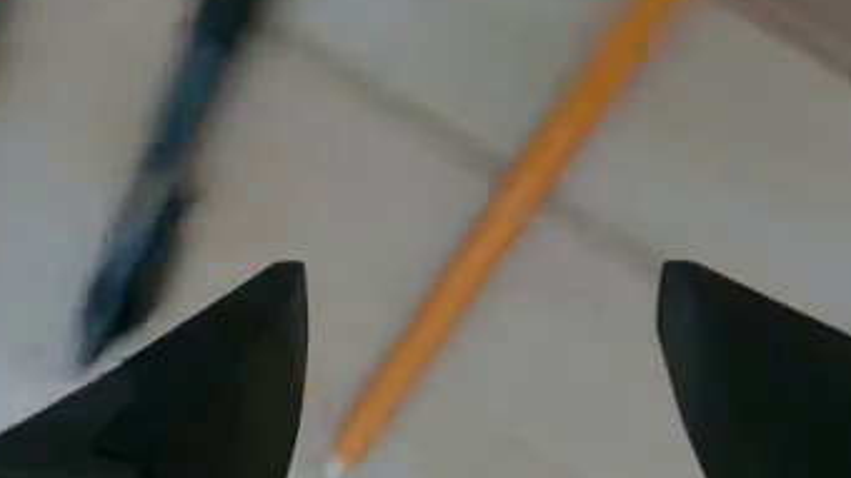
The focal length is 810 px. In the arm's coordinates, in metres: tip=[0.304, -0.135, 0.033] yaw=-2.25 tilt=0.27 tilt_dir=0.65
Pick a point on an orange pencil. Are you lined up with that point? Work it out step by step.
Orange pencil: pixel (581, 101)
Where the gripper would land: (528, 204)
Gap right in the picture ≈ 0.009 m
Gap up in the picture ≈ 0.019 m
Picture right, in the arm's axes = (cos(yaw), sin(yaw)) = (cos(-2.25), sin(-2.25)) = (-0.628, -0.778)
Picture up, in the arm's axes = (-sin(yaw), cos(yaw)) = (0.778, -0.628)
Move = gap right * picture right + gap up * picture up = 0.009 * (-0.628, -0.778) + 0.019 * (0.778, -0.628) = (0.009, -0.019) m
Target = tip + move = (0.304, -0.135) + (0.009, -0.019) = (0.313, -0.154) m
Distance to move = sqrt(0.009^2 + (-0.019)^2) = 0.021 m
Lined up (within 0.02 m)? 0.021 >= 0.02, so no
